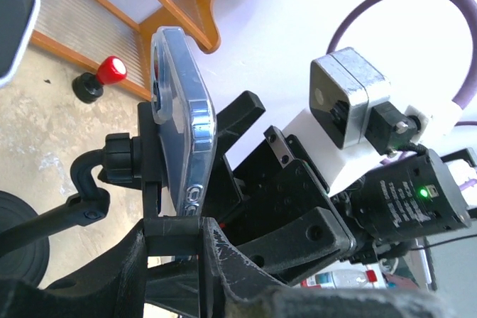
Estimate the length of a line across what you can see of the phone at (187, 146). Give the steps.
Physical size ~ 8.0 cm
Edges: (175, 27), (194, 214)
Size in the image = sqrt((194 - 175)**2 + (214 - 27)**2) = 188 px
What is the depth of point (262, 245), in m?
0.15
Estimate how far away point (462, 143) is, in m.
0.67
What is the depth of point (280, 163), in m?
0.20
